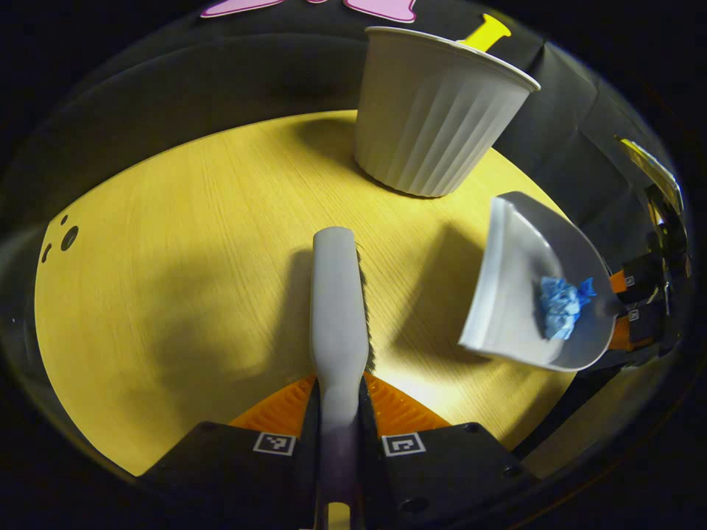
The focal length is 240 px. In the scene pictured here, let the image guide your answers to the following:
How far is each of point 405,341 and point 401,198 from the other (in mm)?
183

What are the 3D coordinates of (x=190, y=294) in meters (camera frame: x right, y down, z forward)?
(-0.141, 0.028, 0.168)

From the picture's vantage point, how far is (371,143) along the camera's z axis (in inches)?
9.29

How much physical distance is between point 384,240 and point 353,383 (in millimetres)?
157

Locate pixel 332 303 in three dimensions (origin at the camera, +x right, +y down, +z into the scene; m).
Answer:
(-0.012, 0.025, 0.134)

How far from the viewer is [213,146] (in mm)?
273

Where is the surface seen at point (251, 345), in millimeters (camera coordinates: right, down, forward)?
(-77, 70, 158)

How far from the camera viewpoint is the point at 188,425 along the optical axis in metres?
0.11

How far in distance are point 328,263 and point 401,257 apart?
0.09 meters

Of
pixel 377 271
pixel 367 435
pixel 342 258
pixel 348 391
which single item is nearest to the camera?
pixel 367 435

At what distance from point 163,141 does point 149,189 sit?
109mm

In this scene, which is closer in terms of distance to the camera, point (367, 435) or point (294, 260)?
point (367, 435)

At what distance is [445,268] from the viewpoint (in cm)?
22.5

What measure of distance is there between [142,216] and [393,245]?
11.80 inches

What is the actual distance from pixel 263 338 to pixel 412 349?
119mm

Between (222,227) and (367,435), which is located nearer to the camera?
(367,435)

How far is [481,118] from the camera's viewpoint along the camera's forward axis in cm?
15.6

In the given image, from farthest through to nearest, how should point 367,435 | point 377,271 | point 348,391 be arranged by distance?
point 377,271 → point 348,391 → point 367,435

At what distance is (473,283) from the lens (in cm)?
22.2

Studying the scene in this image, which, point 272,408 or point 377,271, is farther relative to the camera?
point 377,271

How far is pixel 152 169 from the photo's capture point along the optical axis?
0.23m

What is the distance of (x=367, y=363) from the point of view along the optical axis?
16.7 centimetres

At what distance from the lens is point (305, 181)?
0.834ft
